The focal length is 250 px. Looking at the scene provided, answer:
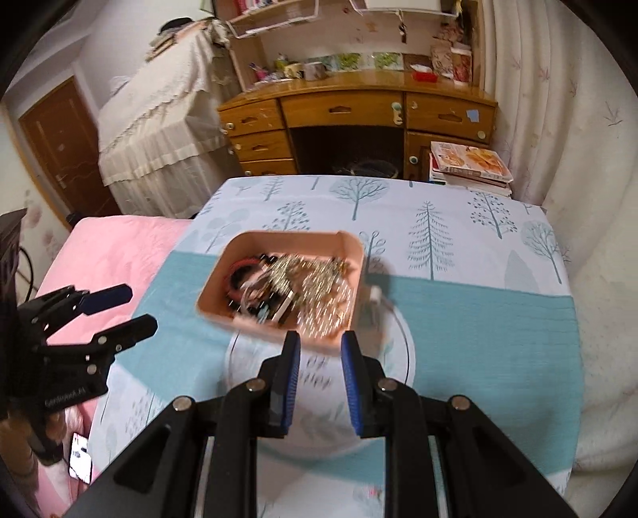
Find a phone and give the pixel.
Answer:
(80, 462)

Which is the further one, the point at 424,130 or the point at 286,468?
the point at 424,130

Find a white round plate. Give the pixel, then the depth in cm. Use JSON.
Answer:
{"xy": [319, 399], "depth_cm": 21.6}

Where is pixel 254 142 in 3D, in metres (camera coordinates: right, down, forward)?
(-0.312, -0.631, 1.017)

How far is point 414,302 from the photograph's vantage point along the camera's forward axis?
257 millimetres

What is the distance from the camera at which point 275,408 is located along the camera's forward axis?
2.79 inches

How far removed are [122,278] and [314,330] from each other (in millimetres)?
709

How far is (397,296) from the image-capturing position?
0.265 metres

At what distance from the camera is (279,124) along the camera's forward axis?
901mm

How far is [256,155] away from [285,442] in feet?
3.931

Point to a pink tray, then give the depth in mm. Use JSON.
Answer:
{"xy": [215, 287], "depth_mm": 281}

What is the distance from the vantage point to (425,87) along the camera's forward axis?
0.604m

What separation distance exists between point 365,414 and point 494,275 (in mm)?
280

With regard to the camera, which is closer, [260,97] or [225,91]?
[260,97]

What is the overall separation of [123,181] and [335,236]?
2.053 meters

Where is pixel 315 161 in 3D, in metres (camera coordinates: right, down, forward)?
(-0.024, -0.588, 1.175)

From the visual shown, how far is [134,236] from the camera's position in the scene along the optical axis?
699 mm

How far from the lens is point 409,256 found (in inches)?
11.58

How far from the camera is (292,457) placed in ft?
0.604

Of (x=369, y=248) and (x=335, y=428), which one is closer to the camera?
(x=335, y=428)
